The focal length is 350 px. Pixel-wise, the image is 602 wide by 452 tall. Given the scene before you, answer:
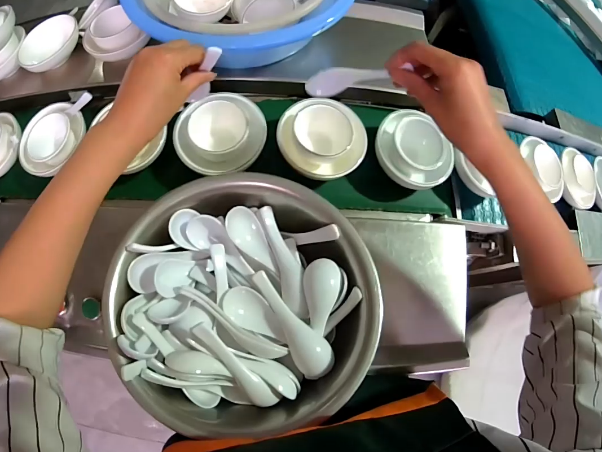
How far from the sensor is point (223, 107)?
44.3cm

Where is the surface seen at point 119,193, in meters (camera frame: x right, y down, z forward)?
(-0.259, -0.047, 0.450)

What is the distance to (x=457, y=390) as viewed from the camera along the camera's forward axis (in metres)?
1.04

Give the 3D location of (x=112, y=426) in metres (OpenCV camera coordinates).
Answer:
(-0.746, 0.833, 1.098)

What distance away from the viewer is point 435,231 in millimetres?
436

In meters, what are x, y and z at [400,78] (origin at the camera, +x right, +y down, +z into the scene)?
(0.096, -0.136, 0.295)

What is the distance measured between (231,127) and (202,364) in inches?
12.13

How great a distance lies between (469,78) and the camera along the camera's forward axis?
0.796 ft

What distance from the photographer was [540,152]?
1.526 ft

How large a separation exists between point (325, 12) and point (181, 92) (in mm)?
222

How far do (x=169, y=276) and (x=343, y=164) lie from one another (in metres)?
0.27

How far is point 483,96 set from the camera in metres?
0.25

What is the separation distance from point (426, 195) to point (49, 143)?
0.55 meters

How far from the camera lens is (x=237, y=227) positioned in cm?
33.2

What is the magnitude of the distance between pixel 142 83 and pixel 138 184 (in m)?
0.23

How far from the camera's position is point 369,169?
593 millimetres

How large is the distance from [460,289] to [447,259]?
0.140 feet

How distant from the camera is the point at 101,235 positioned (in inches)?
18.59
